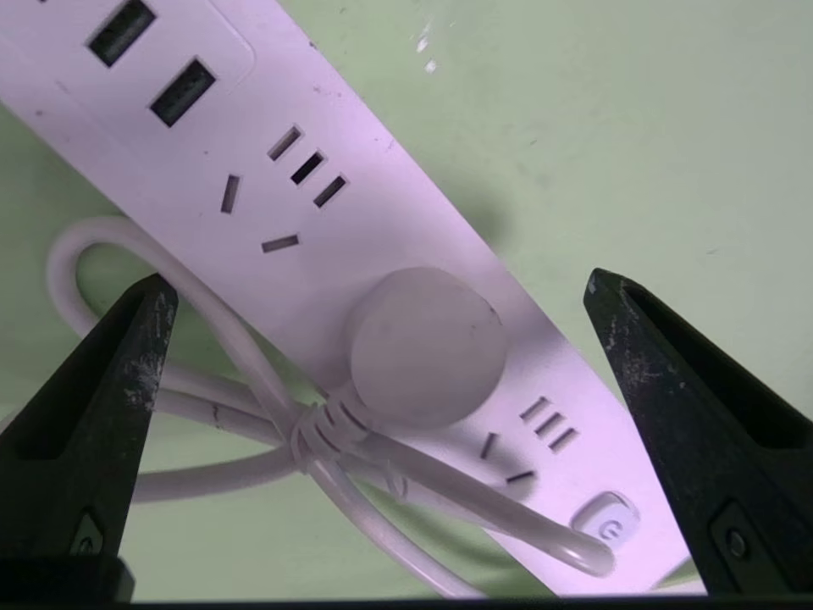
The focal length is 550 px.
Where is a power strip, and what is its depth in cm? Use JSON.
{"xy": [184, 96], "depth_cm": 9.4}
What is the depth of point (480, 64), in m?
0.134
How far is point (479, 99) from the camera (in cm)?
13.6
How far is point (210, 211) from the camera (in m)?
0.097
